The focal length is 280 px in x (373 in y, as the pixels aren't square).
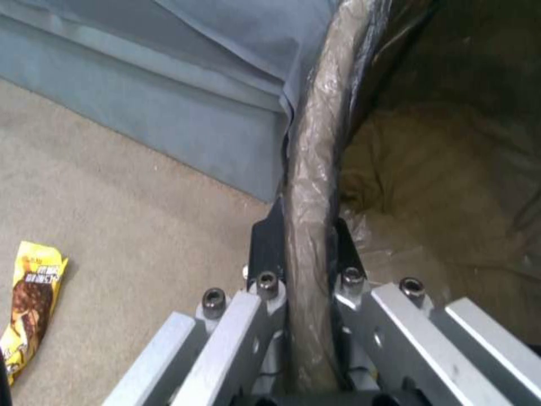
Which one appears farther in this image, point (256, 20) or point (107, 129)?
point (107, 129)

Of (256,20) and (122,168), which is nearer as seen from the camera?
(256,20)

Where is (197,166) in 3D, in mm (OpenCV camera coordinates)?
(-166, -70, 633)

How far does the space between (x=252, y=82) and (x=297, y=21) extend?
3.49 inches

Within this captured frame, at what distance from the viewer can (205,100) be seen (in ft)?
1.629

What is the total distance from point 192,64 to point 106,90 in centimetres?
29.7

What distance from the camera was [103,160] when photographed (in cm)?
65.1

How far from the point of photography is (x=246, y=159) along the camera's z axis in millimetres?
539

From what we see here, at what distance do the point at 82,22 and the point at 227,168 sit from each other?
338mm

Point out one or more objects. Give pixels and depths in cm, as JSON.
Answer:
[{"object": "yellow wrapper", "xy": [28, 305], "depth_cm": 43.2}]

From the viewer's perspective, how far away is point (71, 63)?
619mm

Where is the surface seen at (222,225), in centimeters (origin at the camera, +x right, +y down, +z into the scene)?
(-9.7, 2.8, 56.9)

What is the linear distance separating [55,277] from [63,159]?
0.280 meters

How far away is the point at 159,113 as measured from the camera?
0.582 m

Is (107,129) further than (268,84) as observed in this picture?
Yes

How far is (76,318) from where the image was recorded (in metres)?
0.452

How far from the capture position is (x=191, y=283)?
0.499 metres

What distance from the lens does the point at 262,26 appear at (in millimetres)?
370
